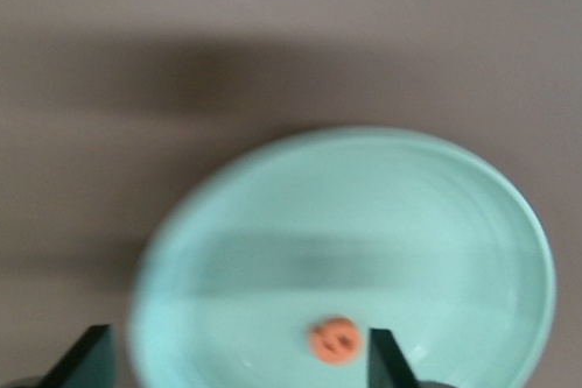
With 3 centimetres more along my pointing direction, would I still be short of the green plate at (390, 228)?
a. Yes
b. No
a. Yes
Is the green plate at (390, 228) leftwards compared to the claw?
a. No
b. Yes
a. No
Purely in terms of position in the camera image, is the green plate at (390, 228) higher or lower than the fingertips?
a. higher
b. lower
a. higher
